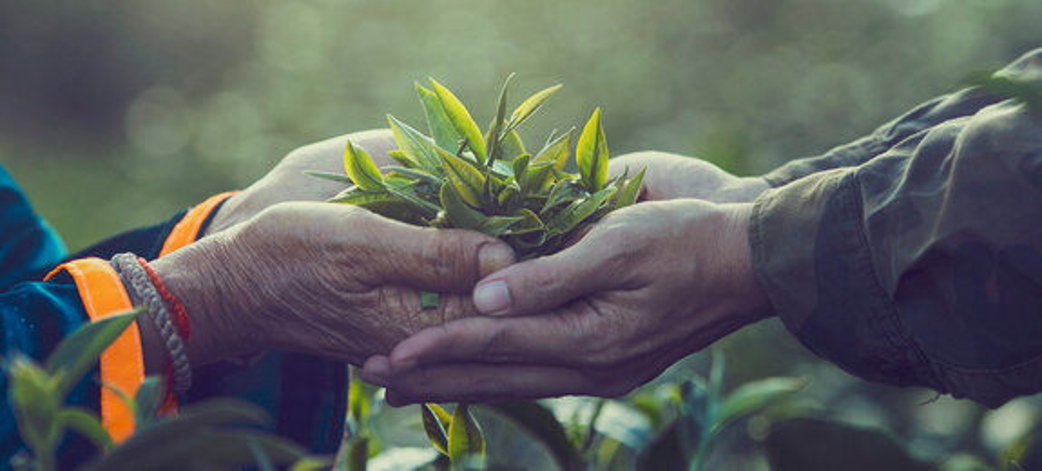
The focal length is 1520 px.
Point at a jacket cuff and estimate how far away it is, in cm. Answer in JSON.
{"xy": [830, 279], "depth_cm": 70.4}
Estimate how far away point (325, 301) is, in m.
0.755
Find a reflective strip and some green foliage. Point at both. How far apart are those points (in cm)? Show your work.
Reflective strip: at (118, 352), depth ≈ 67.7 cm
Green foliage: at (488, 176), depth ≈ 73.3 cm
Difference in the image plane ≈ 18.2 cm
Depth difference = 73.3 - 67.7 = 5.6 cm
Total distance = sqrt(difference in the image plane^2 + depth difference^2) = sqrt(18.2^2 + 5.6^2) = 19.0 cm
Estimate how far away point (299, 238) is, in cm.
74.0
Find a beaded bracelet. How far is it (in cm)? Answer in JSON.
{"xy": [158, 317], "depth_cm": 71.5}
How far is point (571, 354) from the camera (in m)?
0.760
